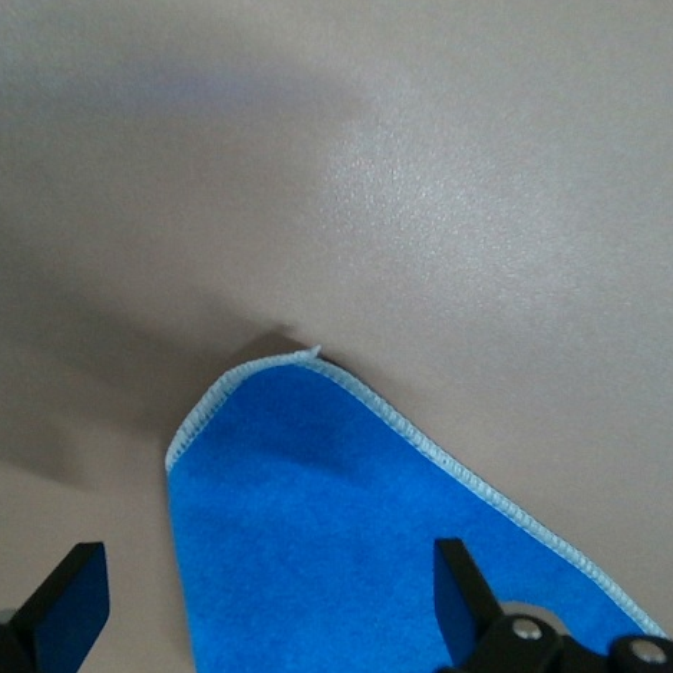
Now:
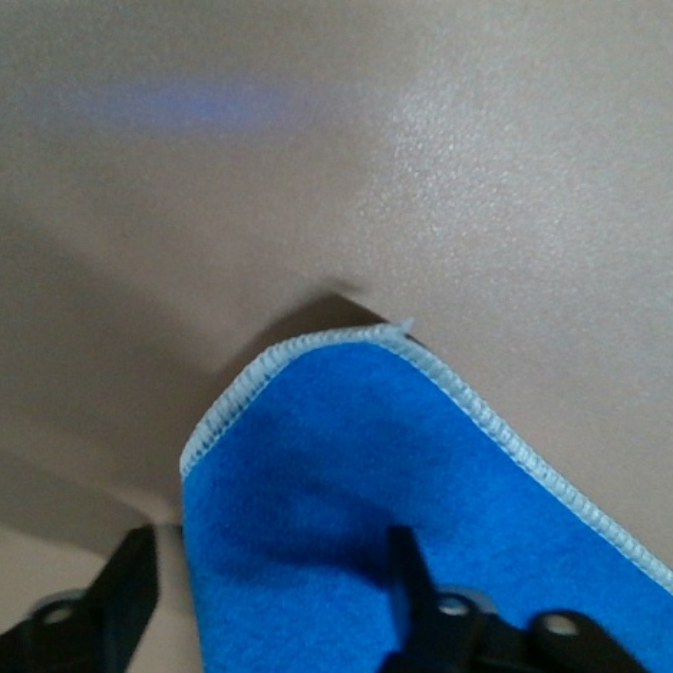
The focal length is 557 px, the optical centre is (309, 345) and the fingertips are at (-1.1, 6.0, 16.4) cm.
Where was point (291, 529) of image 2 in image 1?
[251, 508]
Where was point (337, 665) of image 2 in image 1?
[292, 615]
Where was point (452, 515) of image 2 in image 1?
[377, 497]
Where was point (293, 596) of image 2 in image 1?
[254, 560]
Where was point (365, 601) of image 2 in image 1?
[312, 566]
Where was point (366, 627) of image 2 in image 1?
[314, 587]
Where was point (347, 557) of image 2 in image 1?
[297, 531]
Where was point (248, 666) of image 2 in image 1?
[221, 613]
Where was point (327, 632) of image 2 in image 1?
[283, 589]
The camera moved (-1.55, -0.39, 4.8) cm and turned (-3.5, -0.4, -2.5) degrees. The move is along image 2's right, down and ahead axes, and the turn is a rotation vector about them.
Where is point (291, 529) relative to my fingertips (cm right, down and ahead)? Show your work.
Same point in image 1: (251, 508)
Lens distortion: small
Without the rotation = (251, 508) rotated by (3.5, 0.4, 2.5) degrees = (250, 469)
Disparity in y = 469 − 529 = -60 px
Pixels from centre = 469 − 345 = 124 px
Depth = (focal length × move down − pixels from centre × move ahead) ÷ disparity = (557 × (-0.39) − 124 × 4.8) ÷ (-60) = (-217.23 − 595.2) ÷ (-60) = -812.43 ÷ (-60) = 13.5 cm
Right of the camera = (x − centre x) × depth ÷ focal length = (291 − 309) × 13.5 ÷ 557 = -0.4 cm
Down from the camera = (y − centre y) × depth ÷ focal length = (529 − 345) × 13.5 ÷ 557 = 4.5 cm
Offset = (right, down, depth) − fingertips = (-0.4, 4.5, 13.5) − (-1.1, 6.0, 16.4) = (0.7, -1.5, -2.9) cm
If I closed now, would that point be between the fingertips? no
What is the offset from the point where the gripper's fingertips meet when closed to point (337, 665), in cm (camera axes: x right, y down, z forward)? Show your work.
Same point in image 1: (292, 615)
Lens distortion: small
Without the rotation = (292, 615) rotated by (3.5, 0.4, 2.5) degrees = (286, 573)
Disparity in y = 573 − 665 = -92 px
Pixels from centre = 573 − 345 = 228 px
Depth = (focal length × move down − pixels from centre × move ahead) ÷ disparity = (557 × (-0.39) − 228 × 4.8) ÷ (-92) = (-217.23 − 1094.4) ÷ (-92) = -1311.63 ÷ (-92) = 14.3 cm
Right of the camera = (x − centre x) × depth ÷ focal length = (337 − 309) × 14.3 ÷ 557 = 0.7 cm
Down from the camera = (y − centre y) × depth ÷ focal length = (665 − 345) × 14.3 ÷ 557 = 8.2 cm
Offset = (right, down, depth) − fingertips = (0.7, 8.2, 14.3) − (-1.1, 6.0, 16.4) = (1.8, 2.2, -2.1) cm
If I closed now, would that point be between the fingertips? no
